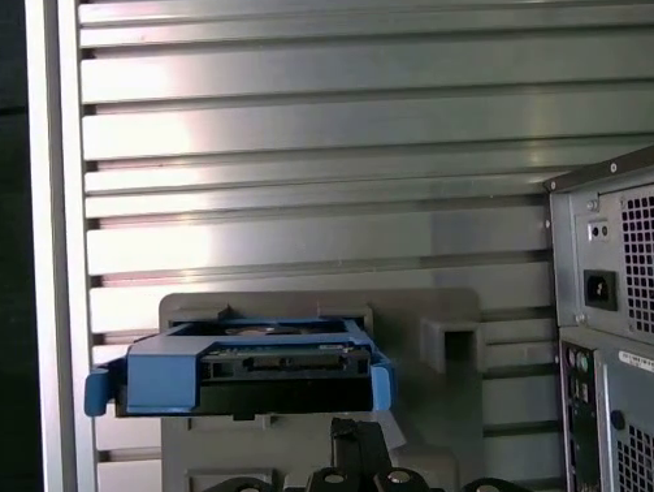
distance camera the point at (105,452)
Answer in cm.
about 35.1 cm

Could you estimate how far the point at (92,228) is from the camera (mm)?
about 356 mm

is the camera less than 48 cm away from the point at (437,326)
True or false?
true

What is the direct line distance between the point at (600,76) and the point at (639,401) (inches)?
about 9.0 in

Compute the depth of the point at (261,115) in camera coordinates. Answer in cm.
about 35.7 cm

